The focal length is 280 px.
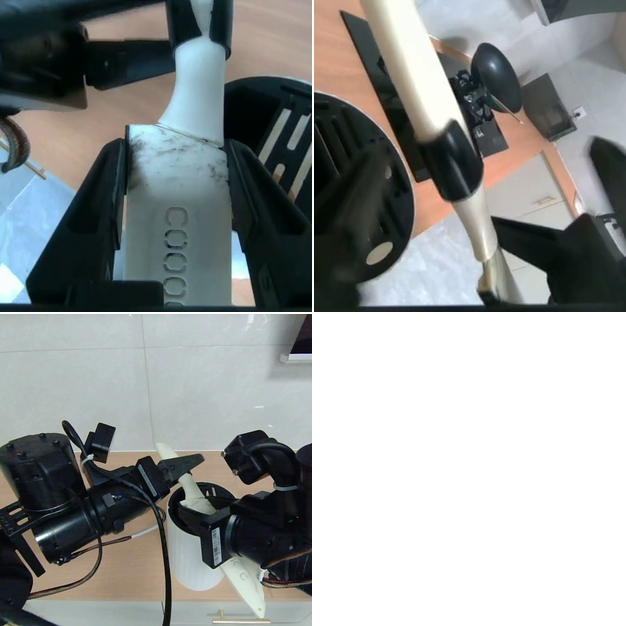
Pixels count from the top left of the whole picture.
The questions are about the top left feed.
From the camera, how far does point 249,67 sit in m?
0.54

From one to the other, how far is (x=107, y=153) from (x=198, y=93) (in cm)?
4.9

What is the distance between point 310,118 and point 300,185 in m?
0.06

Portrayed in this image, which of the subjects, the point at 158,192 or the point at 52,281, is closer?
the point at 52,281

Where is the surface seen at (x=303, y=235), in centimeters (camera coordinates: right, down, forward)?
(4.2, 2.3, 8.0)

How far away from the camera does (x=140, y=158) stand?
0.12 m

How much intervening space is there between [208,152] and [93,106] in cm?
45.7

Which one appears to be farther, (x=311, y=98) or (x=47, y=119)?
(x=47, y=119)

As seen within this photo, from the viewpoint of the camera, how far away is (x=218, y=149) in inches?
4.94

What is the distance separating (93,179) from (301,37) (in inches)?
23.75

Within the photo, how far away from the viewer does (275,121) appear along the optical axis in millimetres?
234

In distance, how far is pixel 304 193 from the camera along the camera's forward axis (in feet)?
0.67

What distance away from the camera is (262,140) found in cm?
23.0

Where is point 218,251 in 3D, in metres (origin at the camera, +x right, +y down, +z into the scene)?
(0.026, 0.040, 0.119)

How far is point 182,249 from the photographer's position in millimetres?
119

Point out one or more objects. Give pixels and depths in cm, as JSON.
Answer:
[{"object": "cream utensil", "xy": [177, 234], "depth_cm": 11.9}]

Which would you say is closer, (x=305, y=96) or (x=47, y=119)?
(x=305, y=96)

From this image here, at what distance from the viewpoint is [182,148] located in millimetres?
125
